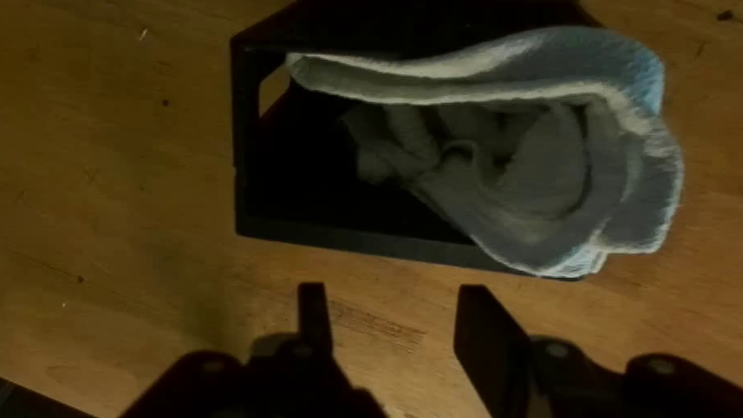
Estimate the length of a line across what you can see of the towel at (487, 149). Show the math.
Physical size ≈ 7.2 cm
Edges: (477, 44), (499, 261)
Apparent size = √((499 − 477)² + (261 − 44)²) = 218 px
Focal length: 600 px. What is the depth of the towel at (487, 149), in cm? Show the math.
Distance = focal length × physical size ÷ apparent size = 600 × 7.2 ÷ 218 = 19.8 cm
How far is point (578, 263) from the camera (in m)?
0.197
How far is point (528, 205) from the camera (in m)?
0.206
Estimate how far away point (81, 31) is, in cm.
36.7
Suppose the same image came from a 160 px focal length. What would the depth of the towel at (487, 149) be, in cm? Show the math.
Distance = focal length × physical size ÷ apparent size = 160 × 7.2 ÷ 218 = 5.3 cm
